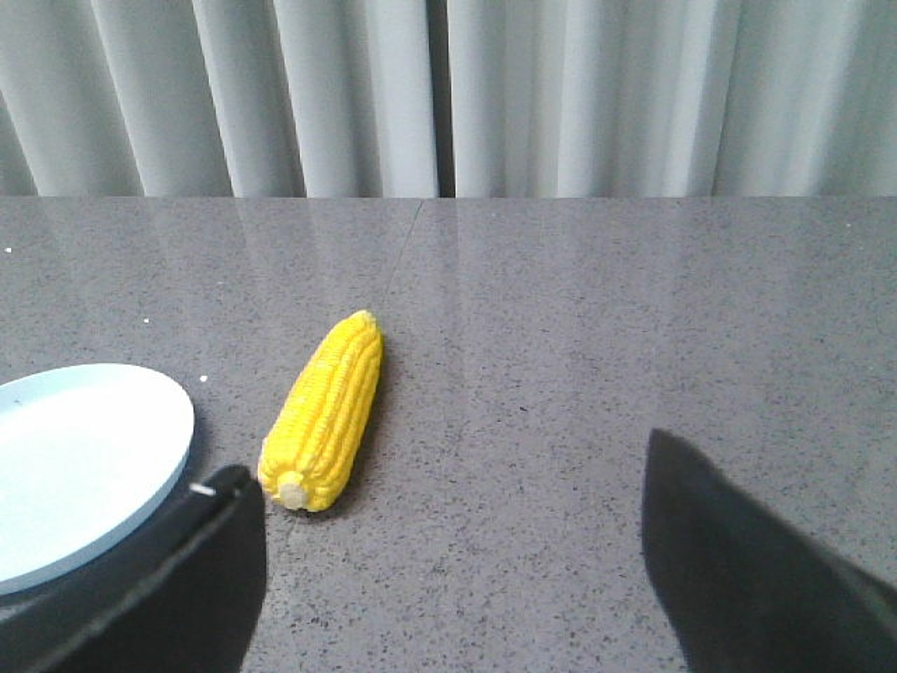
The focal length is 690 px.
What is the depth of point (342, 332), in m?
0.466
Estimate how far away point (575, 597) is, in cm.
33.3
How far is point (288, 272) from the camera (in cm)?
63.3
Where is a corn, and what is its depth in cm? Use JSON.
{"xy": [310, 447], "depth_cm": 36.9}
